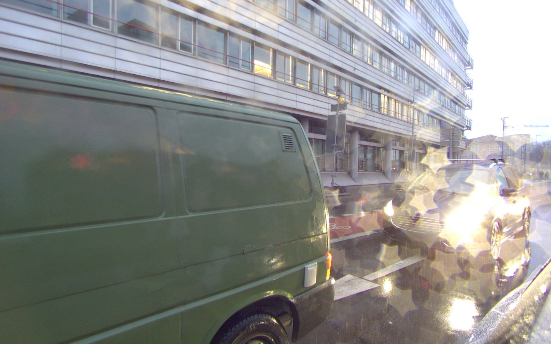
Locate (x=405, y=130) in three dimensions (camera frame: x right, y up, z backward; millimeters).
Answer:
(12260, 3392, -26154)

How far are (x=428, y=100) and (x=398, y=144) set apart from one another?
634 cm

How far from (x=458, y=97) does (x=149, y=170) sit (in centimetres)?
4674

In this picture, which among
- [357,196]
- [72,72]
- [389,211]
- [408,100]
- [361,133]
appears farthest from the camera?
[408,100]

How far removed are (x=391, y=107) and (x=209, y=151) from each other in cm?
2718

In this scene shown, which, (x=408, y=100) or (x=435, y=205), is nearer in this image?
(x=435, y=205)

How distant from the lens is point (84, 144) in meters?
1.08

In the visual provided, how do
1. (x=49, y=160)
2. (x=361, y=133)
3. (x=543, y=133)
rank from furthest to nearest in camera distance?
1. (x=543, y=133)
2. (x=361, y=133)
3. (x=49, y=160)

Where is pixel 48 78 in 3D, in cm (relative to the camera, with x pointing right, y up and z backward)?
(-85, 33, -108)

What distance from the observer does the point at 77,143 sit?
120cm

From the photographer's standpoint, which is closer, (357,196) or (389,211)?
(389,211)

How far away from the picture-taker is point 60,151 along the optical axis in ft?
3.37

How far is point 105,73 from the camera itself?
1309mm

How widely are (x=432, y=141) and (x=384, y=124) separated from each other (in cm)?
1271

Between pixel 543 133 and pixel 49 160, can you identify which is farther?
pixel 543 133

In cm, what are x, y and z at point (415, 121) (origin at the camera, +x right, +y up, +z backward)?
(1433, 455, -2836)

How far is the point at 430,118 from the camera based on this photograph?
3145cm

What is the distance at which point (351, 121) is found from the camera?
19.9 metres

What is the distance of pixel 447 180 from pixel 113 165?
7460 millimetres

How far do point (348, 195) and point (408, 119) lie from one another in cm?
1615

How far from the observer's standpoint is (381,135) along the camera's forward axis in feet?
84.5

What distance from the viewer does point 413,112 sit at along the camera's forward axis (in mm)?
28140

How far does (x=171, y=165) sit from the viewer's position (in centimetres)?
125
